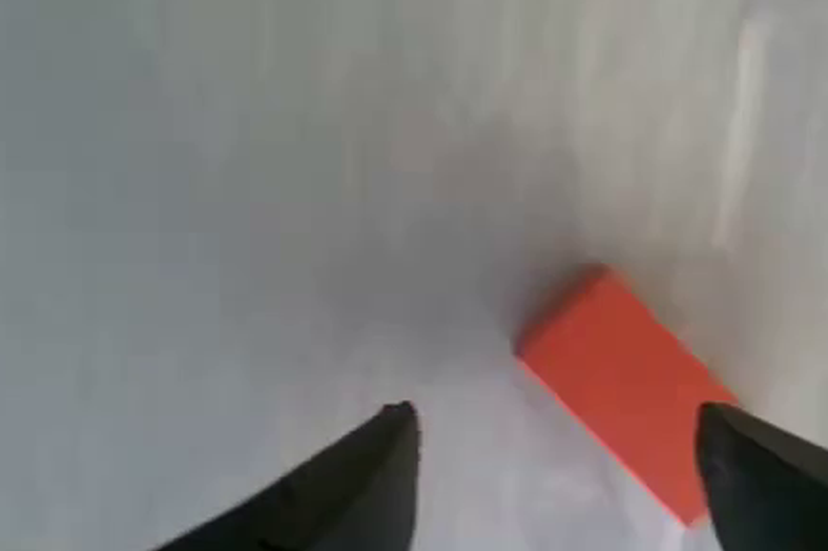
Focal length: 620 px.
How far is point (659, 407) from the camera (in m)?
0.139
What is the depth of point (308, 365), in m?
0.155
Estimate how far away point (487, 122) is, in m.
0.143
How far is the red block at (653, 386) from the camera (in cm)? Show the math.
True size ≈ 2.8 cm
Edges: (598, 440), (687, 353)
Size in pixels = sqrt((687 - 598)^2 + (440 - 353)^2) = 124 px
Distance from the camera = focal length * true size / size in pixels = 620 * 2.8 / 124 = 14.0 cm
